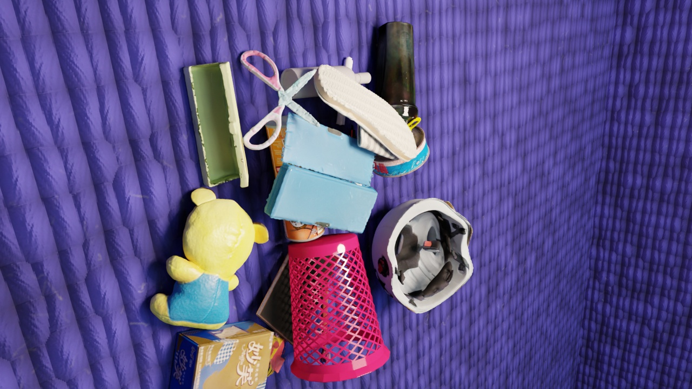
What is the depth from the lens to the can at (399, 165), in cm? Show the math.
Opposite edges: (374, 173), (425, 134)
Real span parallel to the image plane ~ 13.6 cm
Span in the image = sqrt((425 - 374)**2 + (173 - 134)**2) = 64 px
Focal length ~ 500 px
Depth = focal length * real span / span in the image = 500 * 13.6 / 64 = 106.2 cm
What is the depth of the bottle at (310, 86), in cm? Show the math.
Opposite edges: (281, 84), (369, 78)
Real span parallel to the image plane ~ 16.3 cm
Span in the image = sqrt((369 - 281)**2 + (84 - 78)**2) = 88 px
Depth = focal length * real span / span in the image = 500 * 16.3 / 88 = 92.6 cm
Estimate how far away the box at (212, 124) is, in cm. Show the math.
Opposite edges: (206, 63), (226, 182)
Real span parallel to the image plane ~ 18.5 cm
Span in the image = sqrt((226 - 206)**2 + (182 - 63)**2) = 121 px
Depth = focal length * real span / span in the image = 500 * 18.5 / 121 = 76.4 cm
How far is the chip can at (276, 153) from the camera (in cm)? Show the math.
Opposite edges: (268, 121), (308, 241)
Real span parallel to the image plane ~ 22.4 cm
Span in the image = sqrt((308 - 268)**2 + (241 - 121)**2) = 126 px
Depth = focal length * real span / span in the image = 500 * 22.4 / 126 = 88.9 cm
